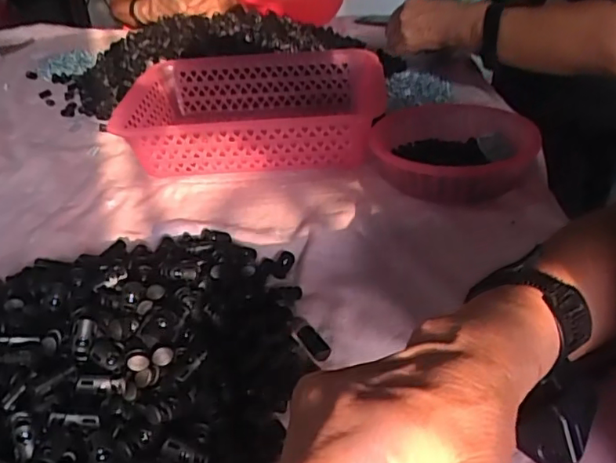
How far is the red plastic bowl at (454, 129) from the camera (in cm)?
61.4
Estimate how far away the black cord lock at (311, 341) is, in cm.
40.4
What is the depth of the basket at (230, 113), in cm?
71.1
